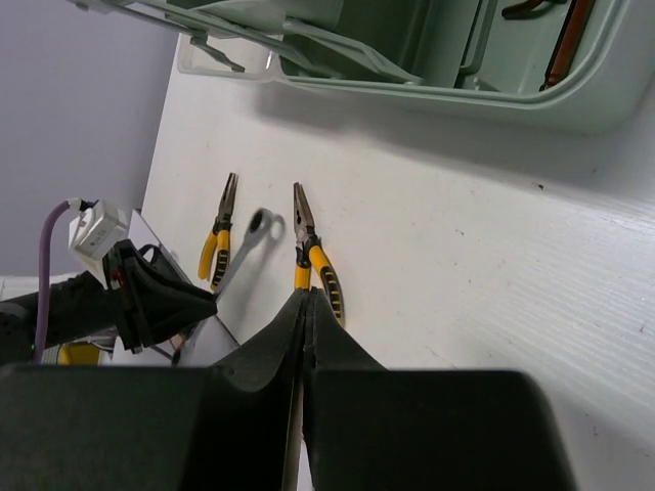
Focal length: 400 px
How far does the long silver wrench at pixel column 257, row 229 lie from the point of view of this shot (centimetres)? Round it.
50 centimetres
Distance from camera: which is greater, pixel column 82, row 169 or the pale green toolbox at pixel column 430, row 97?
pixel column 82, row 169
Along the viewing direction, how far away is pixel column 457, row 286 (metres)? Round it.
0.29 metres
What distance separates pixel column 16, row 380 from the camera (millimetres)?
33 millimetres
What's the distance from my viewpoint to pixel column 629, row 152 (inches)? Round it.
9 inches
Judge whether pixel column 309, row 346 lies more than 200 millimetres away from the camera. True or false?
false
